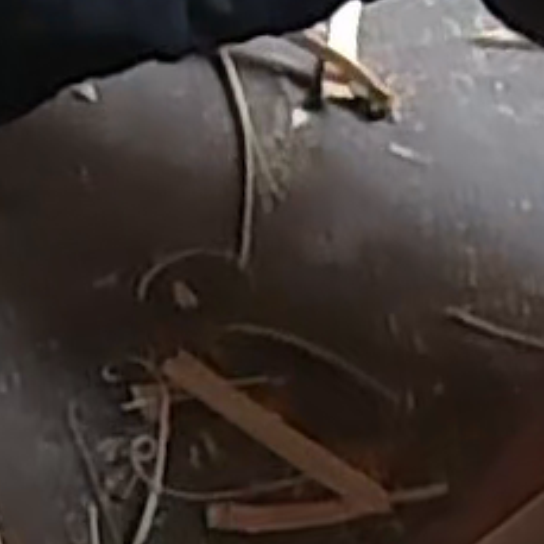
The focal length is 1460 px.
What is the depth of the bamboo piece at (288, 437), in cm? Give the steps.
Edges: (166, 360), (387, 510)
True size: about 11.0 cm
Size in pixels = sqrt((387 - 166)^2 + (510 - 360)^2) = 267 px
Distance = focal length * true size / size in pixels = 1460 * 11.0 / 267 = 60.1 cm
